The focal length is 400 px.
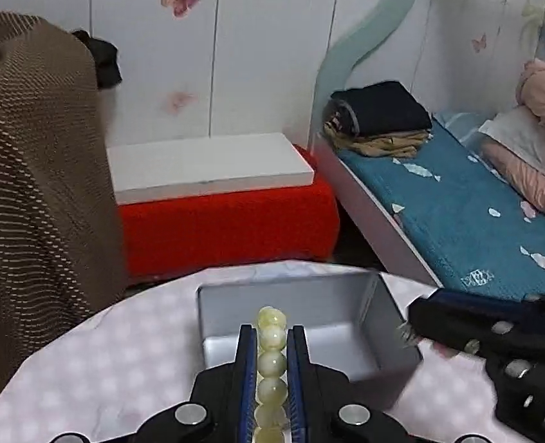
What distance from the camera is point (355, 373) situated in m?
0.300

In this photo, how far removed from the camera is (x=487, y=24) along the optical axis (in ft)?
4.458

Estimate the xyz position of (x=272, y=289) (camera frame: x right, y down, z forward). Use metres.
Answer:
(0.000, 0.051, 0.295)

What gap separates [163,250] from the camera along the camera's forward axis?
3.764 ft

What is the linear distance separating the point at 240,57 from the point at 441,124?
2.935 feet

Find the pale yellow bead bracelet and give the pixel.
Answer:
[272,391]

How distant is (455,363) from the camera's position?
12.35 inches

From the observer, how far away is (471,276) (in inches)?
32.61

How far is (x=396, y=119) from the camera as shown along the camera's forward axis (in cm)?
122.7

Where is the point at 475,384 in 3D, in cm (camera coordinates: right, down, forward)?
(18.1, 14.2, 29.6)

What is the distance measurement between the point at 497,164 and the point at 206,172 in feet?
3.361

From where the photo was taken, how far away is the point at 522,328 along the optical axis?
0.118 meters

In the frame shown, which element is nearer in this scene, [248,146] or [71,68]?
[71,68]

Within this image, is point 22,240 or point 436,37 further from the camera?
point 436,37

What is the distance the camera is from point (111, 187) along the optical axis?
962 mm

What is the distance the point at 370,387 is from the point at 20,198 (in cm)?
52.6

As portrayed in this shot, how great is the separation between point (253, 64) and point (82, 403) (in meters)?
1.209
